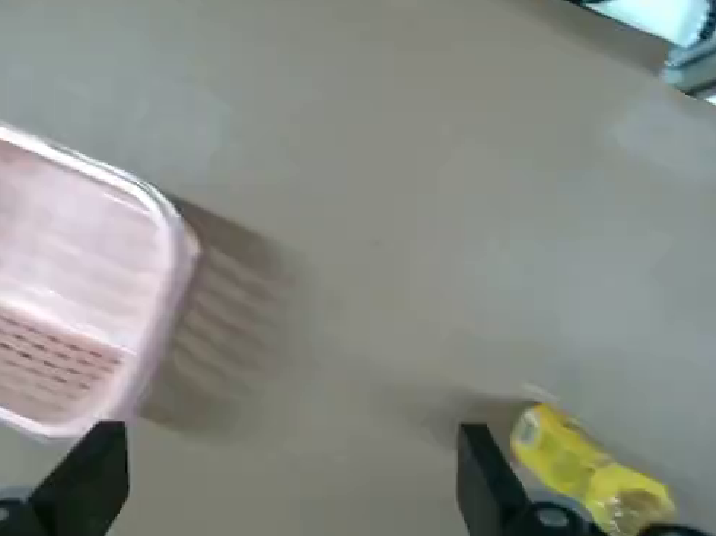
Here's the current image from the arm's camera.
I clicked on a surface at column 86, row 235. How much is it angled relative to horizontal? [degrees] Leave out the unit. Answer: 1
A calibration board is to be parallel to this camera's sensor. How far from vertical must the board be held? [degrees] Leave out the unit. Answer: 85
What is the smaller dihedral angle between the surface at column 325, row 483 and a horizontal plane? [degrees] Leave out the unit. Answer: 0
